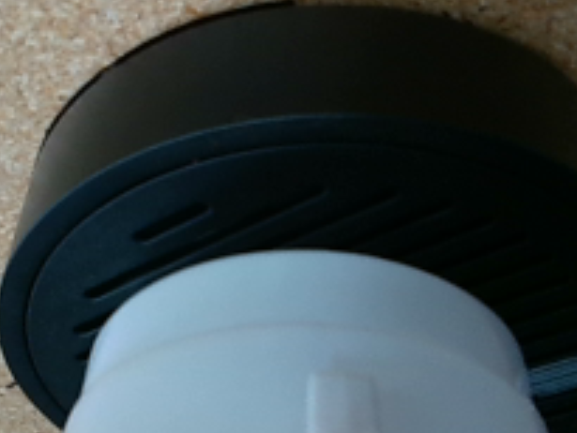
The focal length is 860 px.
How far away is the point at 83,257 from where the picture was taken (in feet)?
0.447

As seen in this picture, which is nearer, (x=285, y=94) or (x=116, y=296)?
(x=285, y=94)

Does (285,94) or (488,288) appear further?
(488,288)

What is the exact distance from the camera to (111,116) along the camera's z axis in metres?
0.133

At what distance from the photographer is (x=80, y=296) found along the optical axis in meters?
0.143

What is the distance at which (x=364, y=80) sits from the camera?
121 millimetres

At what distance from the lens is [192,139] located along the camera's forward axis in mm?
119

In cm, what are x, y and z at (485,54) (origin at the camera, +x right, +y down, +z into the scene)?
(3.0, -2.5, 13.3)

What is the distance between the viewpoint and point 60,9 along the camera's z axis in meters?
0.139

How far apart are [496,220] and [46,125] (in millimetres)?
81

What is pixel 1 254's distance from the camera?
0.182 meters

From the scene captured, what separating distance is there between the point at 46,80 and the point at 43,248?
1.26 inches

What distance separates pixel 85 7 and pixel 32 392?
74 mm

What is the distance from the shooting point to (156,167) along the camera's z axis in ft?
0.402

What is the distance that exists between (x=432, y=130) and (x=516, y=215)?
0.85 inches

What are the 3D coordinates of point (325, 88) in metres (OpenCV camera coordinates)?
(0.005, -0.018, 0.120)

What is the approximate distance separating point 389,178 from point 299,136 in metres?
0.015

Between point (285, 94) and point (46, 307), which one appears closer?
point (285, 94)

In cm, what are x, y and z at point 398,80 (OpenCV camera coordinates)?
(1.5, -1.9, 12.2)

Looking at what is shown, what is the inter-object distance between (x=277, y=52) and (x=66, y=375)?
0.075 meters

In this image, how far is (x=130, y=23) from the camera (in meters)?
0.140
